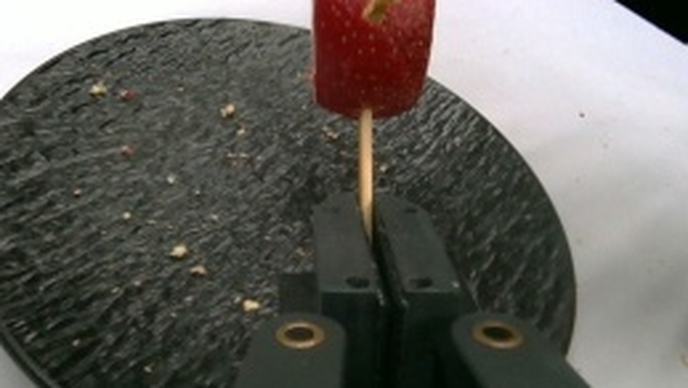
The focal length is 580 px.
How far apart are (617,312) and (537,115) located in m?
0.130

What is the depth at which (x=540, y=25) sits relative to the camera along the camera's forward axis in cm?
41.6

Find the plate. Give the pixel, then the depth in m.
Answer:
[142, 221], 0.186 m

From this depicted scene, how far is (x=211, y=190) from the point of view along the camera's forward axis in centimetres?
20.7

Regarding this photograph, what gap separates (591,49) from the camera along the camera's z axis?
1.340 ft

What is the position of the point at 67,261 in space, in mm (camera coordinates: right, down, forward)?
(-80, 20, 162)

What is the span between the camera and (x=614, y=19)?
45.6cm

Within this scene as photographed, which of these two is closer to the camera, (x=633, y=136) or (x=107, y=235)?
(x=107, y=235)

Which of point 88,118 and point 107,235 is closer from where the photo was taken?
point 107,235

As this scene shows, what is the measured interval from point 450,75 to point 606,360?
177 mm

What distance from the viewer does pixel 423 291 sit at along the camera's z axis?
0.077 metres

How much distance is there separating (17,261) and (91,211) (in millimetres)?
31

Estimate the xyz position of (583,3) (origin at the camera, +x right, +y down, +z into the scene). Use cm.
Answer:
(18.4, -14.7, 46.2)

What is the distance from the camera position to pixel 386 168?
0.242 m

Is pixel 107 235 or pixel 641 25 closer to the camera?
pixel 107 235

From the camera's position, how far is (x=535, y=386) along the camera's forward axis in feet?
0.205

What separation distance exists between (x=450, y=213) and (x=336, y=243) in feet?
0.476

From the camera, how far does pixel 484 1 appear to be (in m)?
0.418
